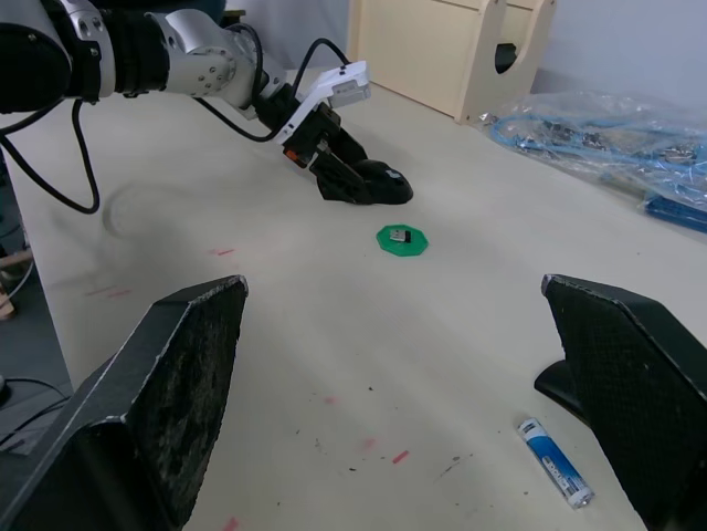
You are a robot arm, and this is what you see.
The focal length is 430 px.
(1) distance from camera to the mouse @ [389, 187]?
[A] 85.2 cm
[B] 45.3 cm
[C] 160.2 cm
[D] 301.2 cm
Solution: B
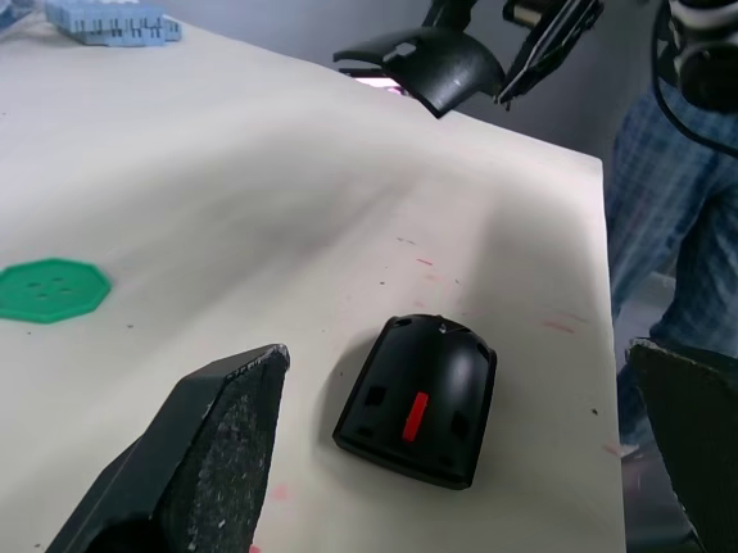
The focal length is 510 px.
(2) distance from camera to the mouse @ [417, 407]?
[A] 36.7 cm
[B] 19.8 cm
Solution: B
